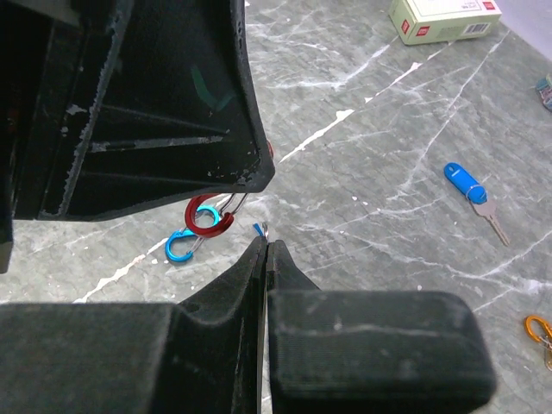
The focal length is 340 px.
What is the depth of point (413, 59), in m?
0.39
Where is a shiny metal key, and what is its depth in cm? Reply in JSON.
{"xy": [486, 210], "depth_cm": 32.0}
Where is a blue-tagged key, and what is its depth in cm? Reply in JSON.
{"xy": [467, 185], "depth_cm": 32.2}
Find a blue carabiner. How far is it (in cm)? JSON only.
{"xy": [181, 259], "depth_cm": 25.9}
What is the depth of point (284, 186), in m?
0.30
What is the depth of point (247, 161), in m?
0.12
